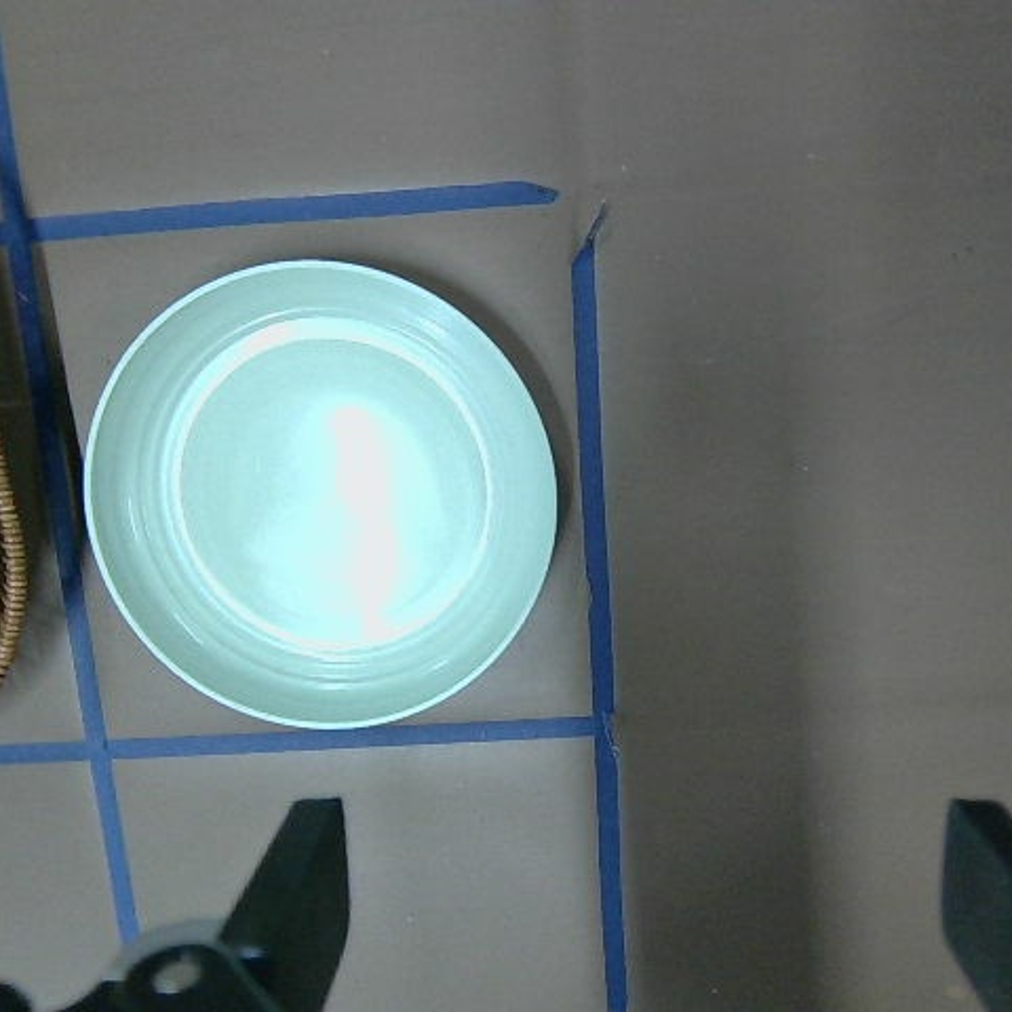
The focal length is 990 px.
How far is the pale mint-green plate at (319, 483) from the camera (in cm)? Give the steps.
Real span ≈ 19.4 cm
Opposite edges: (85, 494), (555, 494)
Span in the image = 555 − 85 = 470 px
Distance from the camera = focal length × real span / span in the image = 990 × 19.4 / 470 = 40.9 cm
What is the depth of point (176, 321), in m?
0.40
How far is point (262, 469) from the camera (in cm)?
42.3
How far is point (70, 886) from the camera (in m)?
0.48
